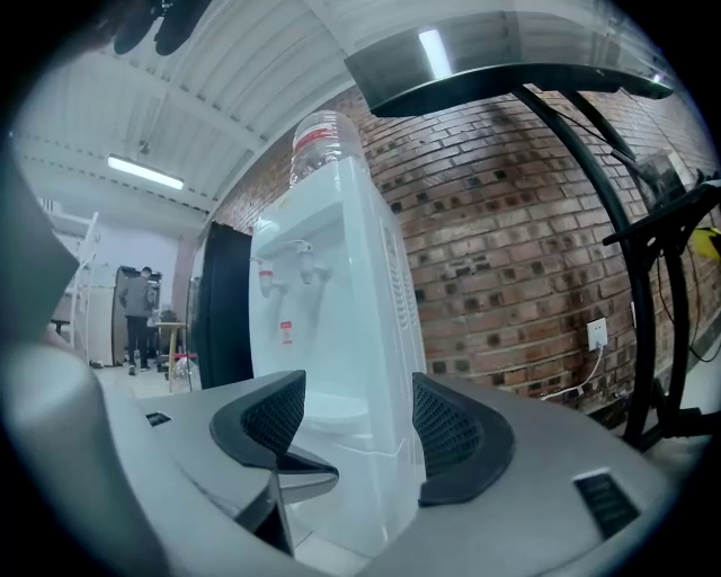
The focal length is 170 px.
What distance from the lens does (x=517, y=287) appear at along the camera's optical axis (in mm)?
440

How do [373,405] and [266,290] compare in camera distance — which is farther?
[266,290]

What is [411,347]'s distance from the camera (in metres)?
0.329

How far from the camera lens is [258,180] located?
140.6 cm

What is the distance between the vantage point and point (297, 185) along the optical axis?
0.309 metres

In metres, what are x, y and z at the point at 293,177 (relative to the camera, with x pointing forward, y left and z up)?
(0.424, 0.191, 0.319)

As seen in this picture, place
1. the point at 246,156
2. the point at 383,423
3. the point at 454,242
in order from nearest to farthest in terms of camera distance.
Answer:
the point at 383,423 < the point at 454,242 < the point at 246,156

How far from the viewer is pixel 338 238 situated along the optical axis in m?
0.277

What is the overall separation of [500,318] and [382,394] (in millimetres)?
512

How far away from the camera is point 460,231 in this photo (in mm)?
546

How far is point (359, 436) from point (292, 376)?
17.9 centimetres

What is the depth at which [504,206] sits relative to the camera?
1.551 feet

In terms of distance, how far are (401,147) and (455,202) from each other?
1.408 ft

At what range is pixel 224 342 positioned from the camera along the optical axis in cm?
58.3

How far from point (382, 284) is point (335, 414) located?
190mm

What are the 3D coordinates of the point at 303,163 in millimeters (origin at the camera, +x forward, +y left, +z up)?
(406, 158, 349)

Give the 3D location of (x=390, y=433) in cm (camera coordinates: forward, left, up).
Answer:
(17.2, -3.8, -18.1)

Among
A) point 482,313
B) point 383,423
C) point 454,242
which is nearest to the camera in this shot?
point 383,423

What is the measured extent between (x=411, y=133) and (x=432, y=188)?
393 mm

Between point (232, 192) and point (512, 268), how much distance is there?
2.911 m

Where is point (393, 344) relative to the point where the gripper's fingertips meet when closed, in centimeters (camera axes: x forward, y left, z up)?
(12.6, -5.5, -2.8)

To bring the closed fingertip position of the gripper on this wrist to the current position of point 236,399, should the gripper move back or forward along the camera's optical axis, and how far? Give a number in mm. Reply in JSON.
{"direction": "back", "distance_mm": 56}

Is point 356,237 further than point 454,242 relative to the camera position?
No

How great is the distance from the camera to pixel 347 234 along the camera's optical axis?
9.37 inches

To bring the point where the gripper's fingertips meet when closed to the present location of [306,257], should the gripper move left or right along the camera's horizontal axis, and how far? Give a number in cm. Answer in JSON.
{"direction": "left", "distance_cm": 7.3}

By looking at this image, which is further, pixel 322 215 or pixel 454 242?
pixel 454 242

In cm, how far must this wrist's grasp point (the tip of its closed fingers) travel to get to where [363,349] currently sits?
10.3
